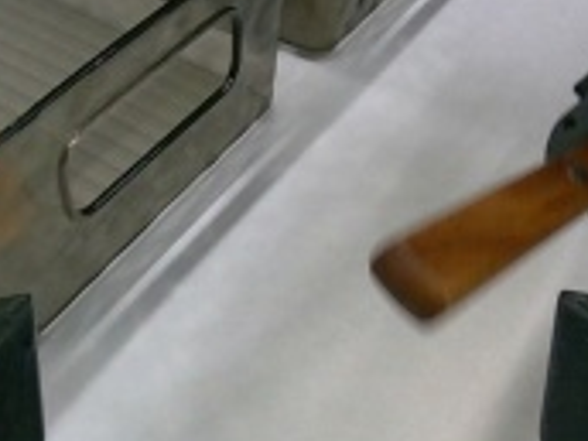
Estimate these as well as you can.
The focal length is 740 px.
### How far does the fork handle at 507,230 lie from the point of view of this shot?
The fork handle at 507,230 sits about 14.3 cm away.

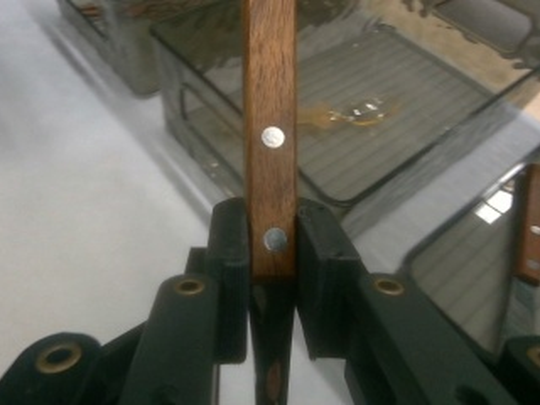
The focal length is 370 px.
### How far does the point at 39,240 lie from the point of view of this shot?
The point at 39,240 sits about 20.0 cm away.

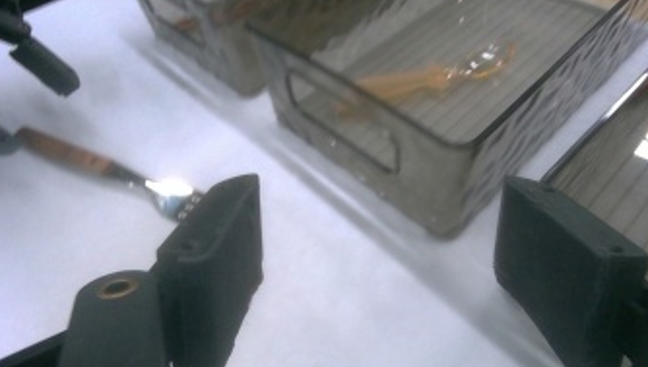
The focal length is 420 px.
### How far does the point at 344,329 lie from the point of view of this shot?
The point at 344,329 sits about 20.4 cm away.

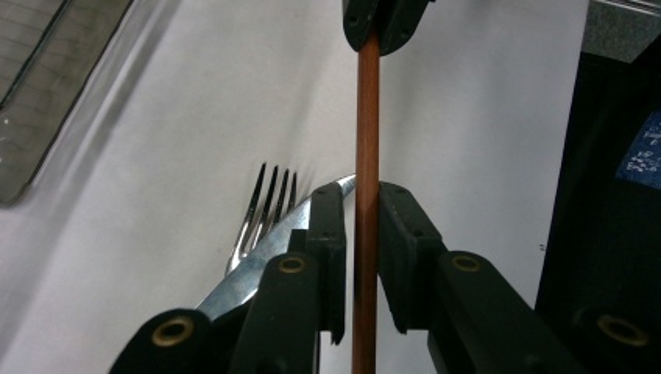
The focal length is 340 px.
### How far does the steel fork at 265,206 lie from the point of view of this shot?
The steel fork at 265,206 sits about 16.0 cm away.

